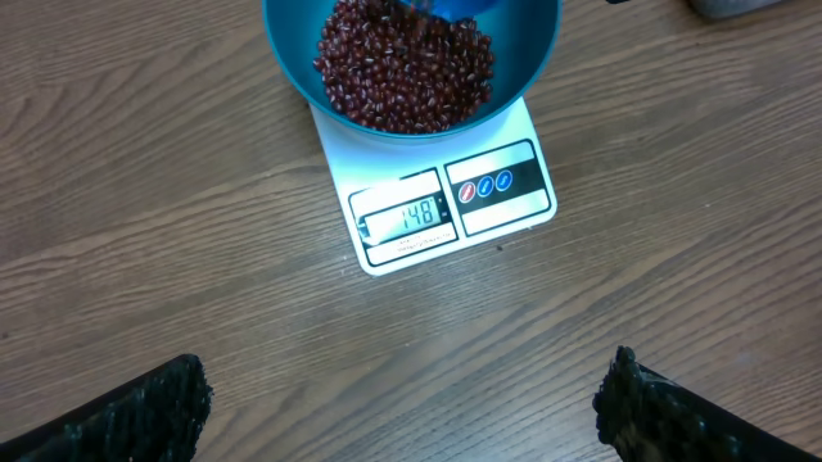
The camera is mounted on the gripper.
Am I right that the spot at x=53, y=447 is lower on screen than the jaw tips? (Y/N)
Y.
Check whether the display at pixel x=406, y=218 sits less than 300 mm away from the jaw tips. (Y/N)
Y.
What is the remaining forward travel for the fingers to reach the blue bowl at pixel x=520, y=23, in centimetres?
23.5 cm.
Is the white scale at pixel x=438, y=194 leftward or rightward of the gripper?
Right.
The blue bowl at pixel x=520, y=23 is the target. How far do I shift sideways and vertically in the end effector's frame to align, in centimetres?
Right by 7.2 cm; up by 7.6 cm.
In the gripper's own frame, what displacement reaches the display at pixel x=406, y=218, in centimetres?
Left by 0.4 cm; down by 5.2 cm; forward by 20.6 cm.
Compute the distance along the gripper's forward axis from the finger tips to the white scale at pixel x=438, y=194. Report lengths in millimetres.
214 mm.
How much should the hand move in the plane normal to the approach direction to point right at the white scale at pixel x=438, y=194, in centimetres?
Right by 1.9 cm; down by 3.6 cm.
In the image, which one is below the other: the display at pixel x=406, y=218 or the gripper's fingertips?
The gripper's fingertips.
